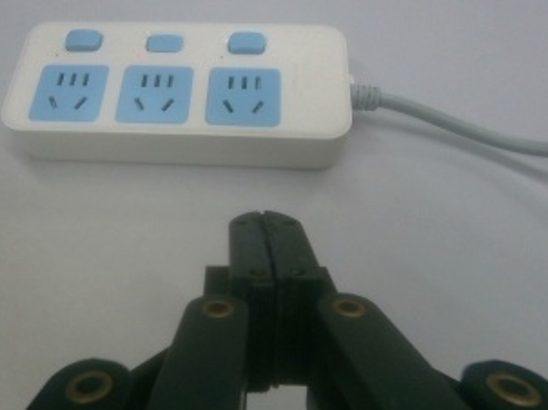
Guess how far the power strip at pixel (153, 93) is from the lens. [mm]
roughly 188 millimetres
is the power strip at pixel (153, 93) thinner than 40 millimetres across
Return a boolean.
false
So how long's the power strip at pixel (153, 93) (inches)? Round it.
roughly 6 inches
